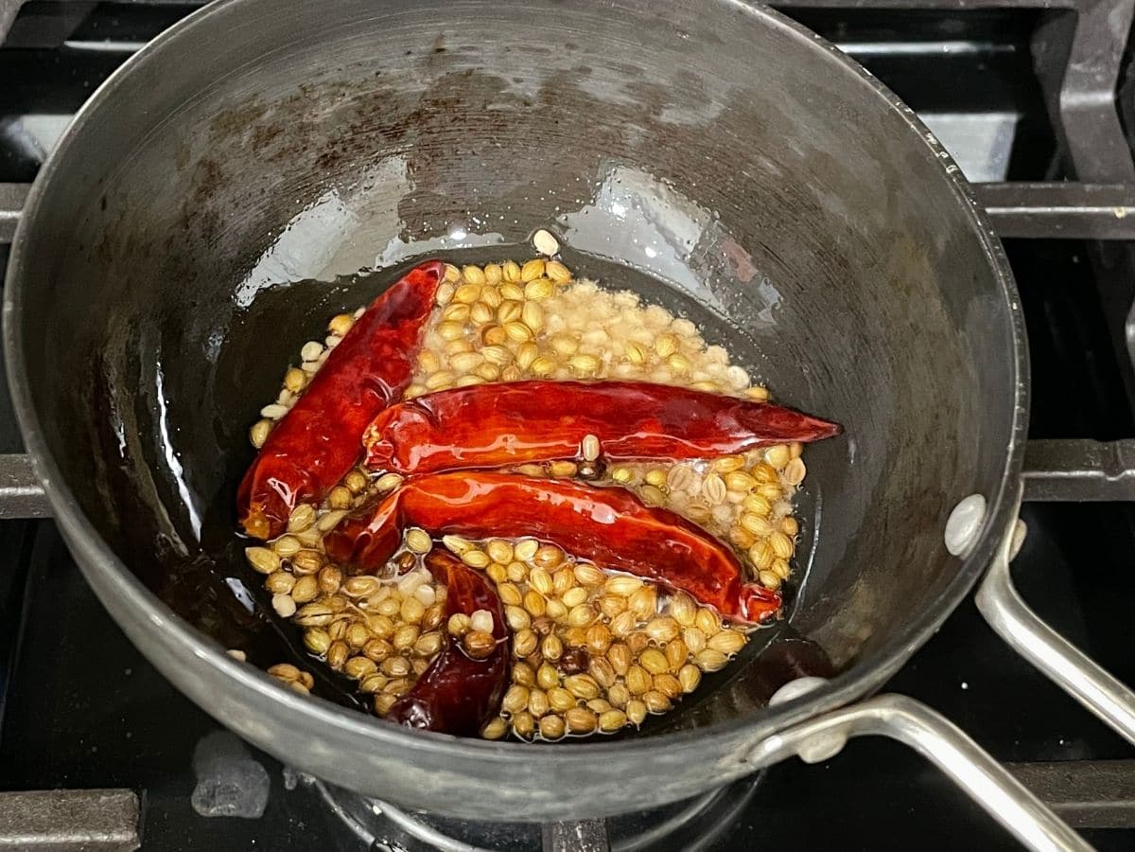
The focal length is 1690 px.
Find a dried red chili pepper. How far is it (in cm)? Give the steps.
Location: (567, 425)
Opposite edges: (367, 432), (836, 425)
Size in pixels = sqrt((836 - 367)**2 + (432 - 425)**2) = 469 px
Physical size ~ 7.8 cm
Distance = focal length * physical size / size in pixels = 1690 * 7.8 / 469 = 28.1 cm
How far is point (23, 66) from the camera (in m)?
0.307
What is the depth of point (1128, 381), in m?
0.290
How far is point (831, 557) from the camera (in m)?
0.277
